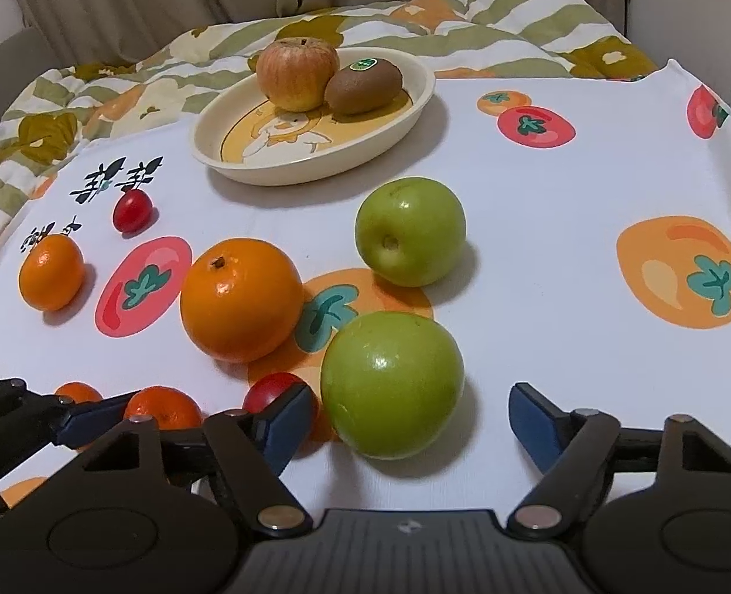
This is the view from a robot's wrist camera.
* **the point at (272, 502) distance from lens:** 2.5in.
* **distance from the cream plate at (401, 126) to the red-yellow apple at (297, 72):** 4.3in.
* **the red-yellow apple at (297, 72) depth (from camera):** 12.2in.
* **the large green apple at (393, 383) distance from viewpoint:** 5.5in.
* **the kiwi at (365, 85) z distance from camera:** 12.0in.
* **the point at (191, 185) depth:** 12.8in.
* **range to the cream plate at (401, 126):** 10.6in.
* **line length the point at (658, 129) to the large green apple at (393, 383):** 11.9in.
